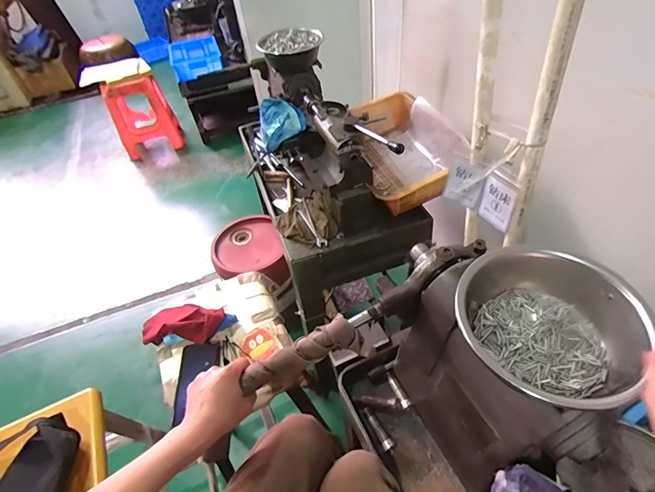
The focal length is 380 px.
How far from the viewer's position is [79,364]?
162.1 cm

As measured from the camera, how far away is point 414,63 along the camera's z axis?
4.249 feet

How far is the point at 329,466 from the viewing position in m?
0.507

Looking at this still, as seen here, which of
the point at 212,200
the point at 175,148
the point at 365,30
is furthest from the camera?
the point at 175,148

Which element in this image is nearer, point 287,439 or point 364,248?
point 287,439

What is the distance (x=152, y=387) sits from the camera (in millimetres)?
1503

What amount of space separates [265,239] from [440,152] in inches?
29.54

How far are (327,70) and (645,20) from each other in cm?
200.9

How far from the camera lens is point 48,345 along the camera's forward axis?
170.4cm

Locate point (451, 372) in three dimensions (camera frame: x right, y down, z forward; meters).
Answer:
(0.166, 0.169, 0.499)

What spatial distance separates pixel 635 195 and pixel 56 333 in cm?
213.4

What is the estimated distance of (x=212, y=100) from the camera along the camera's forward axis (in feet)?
8.683

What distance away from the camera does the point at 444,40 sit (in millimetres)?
1113

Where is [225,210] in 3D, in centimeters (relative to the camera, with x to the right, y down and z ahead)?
(-64.1, -22.4, 241.1)

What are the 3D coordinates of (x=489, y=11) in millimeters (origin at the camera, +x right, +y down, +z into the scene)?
(207, -298, 483)

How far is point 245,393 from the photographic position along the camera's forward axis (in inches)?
18.64

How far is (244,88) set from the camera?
98.98 inches

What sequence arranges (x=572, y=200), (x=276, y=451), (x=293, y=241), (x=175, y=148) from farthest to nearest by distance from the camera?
(x=175, y=148)
(x=293, y=241)
(x=572, y=200)
(x=276, y=451)

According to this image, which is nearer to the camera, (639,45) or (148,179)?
(639,45)

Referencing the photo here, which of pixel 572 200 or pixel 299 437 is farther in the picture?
pixel 572 200

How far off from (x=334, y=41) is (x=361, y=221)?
1.731 meters

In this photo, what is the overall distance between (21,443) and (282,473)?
471 mm

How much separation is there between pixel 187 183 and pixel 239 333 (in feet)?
6.623
